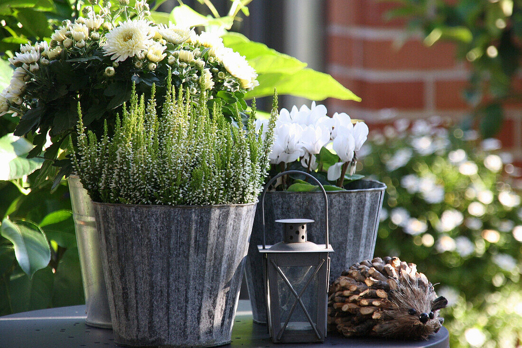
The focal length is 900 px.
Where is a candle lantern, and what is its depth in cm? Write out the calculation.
Location: (295, 279)
Edges: (292, 170), (298, 341)
Apparent size = sqrt((298 - 292)^2 + (341 - 170)^2) = 171 px
Real size: about 18.0 cm
Depth = focal length * real size / apparent size = 900 * 18.0 / 171 = 94.7 cm
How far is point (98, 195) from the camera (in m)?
0.932
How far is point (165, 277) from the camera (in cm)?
90.7
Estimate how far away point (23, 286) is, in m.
1.249
